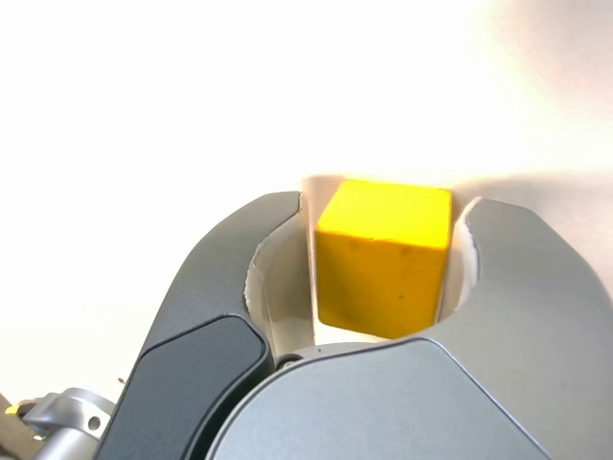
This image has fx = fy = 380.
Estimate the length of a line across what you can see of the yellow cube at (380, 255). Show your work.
True size: about 5.4 cm
Opposite edges: (372, 335), (388, 183)
Size in pixels = sqrt((388 - 372)^2 + (335 - 183)^2) = 153 px
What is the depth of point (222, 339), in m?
0.069
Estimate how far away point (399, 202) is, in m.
0.126
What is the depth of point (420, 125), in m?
0.126
